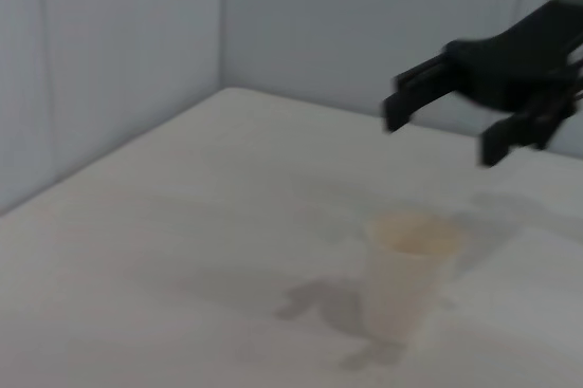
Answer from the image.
The width across the white paper cup at pixel <415, 235> works out to 5.5 cm.
The actual length of the white paper cup at pixel <415, 235> is close to 9.6 cm.
